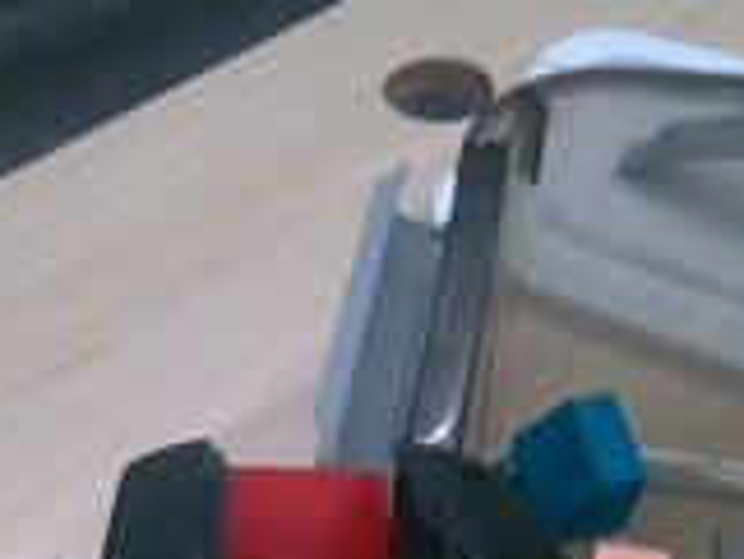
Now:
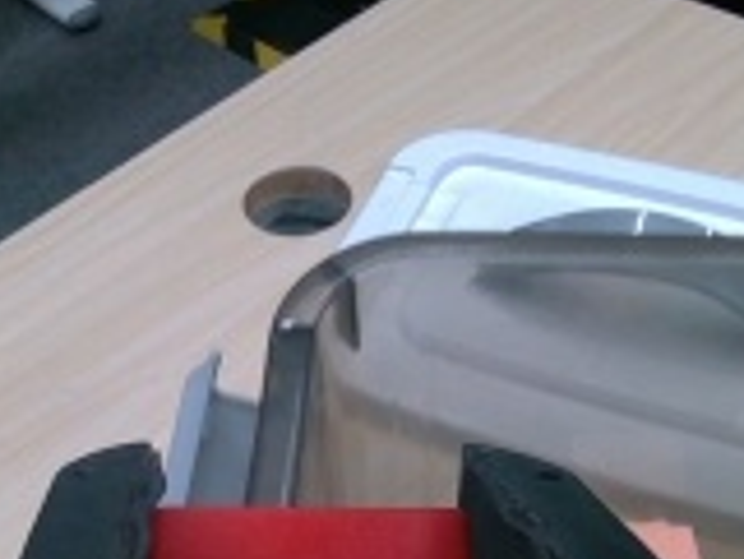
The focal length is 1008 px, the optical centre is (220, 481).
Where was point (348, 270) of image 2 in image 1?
[542, 97]
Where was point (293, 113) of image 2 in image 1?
[431, 9]
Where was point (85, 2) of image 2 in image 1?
out of view
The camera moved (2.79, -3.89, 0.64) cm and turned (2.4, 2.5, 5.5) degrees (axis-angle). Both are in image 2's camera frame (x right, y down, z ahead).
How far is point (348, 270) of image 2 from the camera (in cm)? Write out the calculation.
Same point in image 1: (542, 97)
Lens distortion: small
With the camera's turn undone = (542, 97) rotated by (-2.4, -2.5, -5.5) degrees = (455, 123)
Disparity in y = 123 - 270 = -147 px
Pixels from centre = 123 - 481 = -358 px
Depth = (focal length · move down - pixels from centre · move ahead) / disparity = (1008 · (-3.89) - (-358) · 0.64) / (-147) = (-3921.12 - (-229.12)) / (-147) = -3692 / (-147) = 25.1 cm
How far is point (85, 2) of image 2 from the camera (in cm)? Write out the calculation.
Same point in image 1: out of view, so can't triangulate
Depth by eye ≈ 176.2 cm
